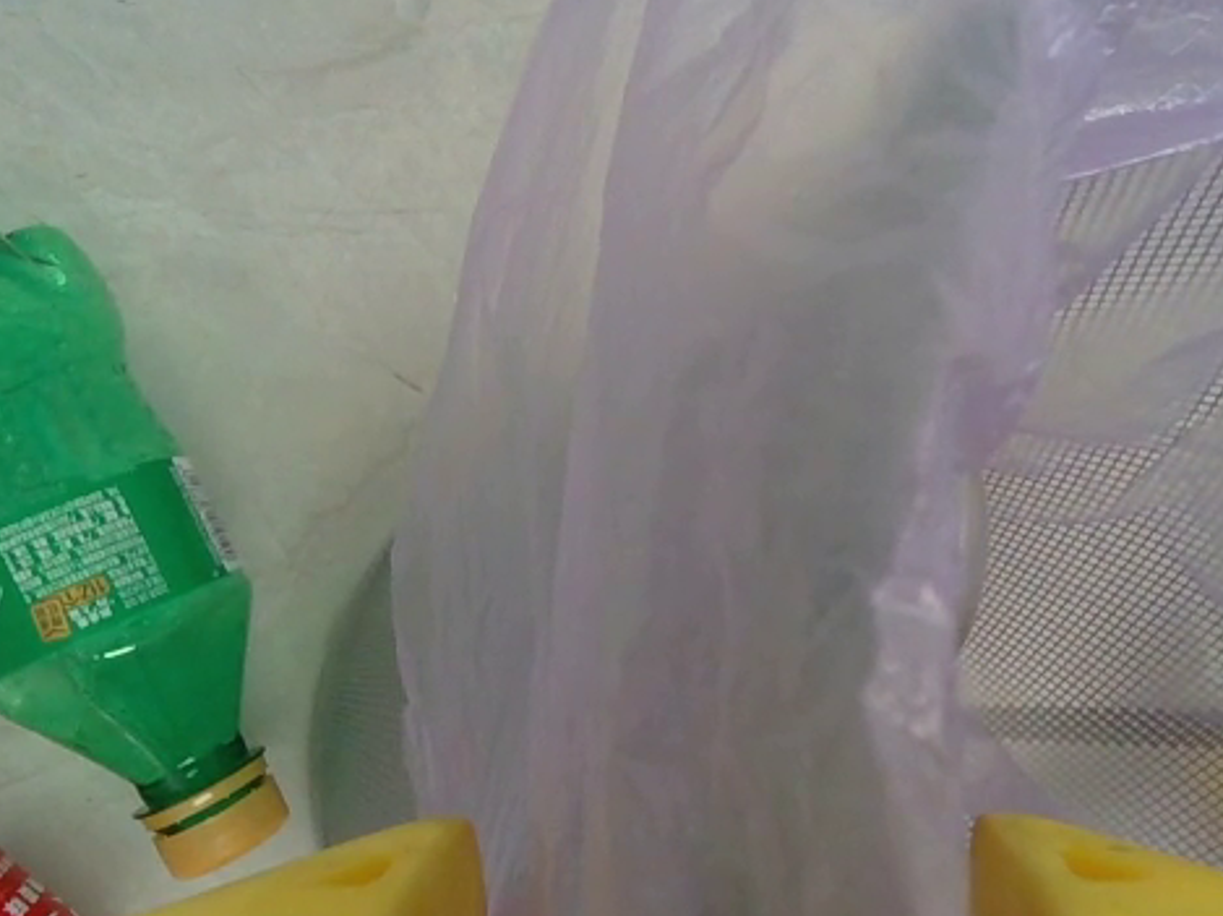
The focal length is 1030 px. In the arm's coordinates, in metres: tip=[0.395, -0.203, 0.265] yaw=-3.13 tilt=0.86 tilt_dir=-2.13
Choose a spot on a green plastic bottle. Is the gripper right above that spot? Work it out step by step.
Green plastic bottle: pixel (66, 538)
Going straight down, the gripper lands at: (270, 780)
Gap right in the image ≈ -0.056 m
Gap up in the image ≈ 0.055 m
Image right, in the arm's axes = (cos(yaw), sin(yaw)) = (cos(-3.13), sin(-3.13)) = (-1.000, -0.012)
Image up, in the arm's axes = (-sin(yaw), cos(yaw)) = (0.012, -1.000)
Move = gap right * image right + gap up * image up = -0.056 * (-1.000, -0.012) + 0.055 * (0.012, -1.000) = (0.057, -0.054) m
Target = tip + move = (0.395, -0.203) + (0.057, -0.054) = (0.452, -0.257) m
Distance to move = sqrt(0.057^2 + (-0.054)^2) = 0.079 m
Lined up (within 0.02 m)? 0.079 >= 0.02, so no
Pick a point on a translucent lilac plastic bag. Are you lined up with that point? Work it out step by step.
Translucent lilac plastic bag: pixel (994, 76)
Going straight down, the gripper lands at: (270, 780)
Gap right in the image ≈ 0.052 m
Gap up in the image ≈ 0.105 m
Image right, in the arm's axes = (cos(yaw), sin(yaw)) = (cos(-3.13), sin(-3.13)) = (-1.000, -0.012)
Image up, in the arm's axes = (-sin(yaw), cos(yaw)) = (0.012, -1.000)
Move = gap right * image right + gap up * image up = 0.052 * (-1.000, -0.012) + 0.105 * (0.012, -1.000) = (-0.051, -0.106) m
Target = tip + move = (0.395, -0.203) + (-0.051, -0.106) = (0.344, -0.309) m
Distance to move = sqrt((-0.051)^2 + (-0.106)^2) = 0.118 m
Lined up (within 0.02 m)? 0.118 >= 0.02, so no
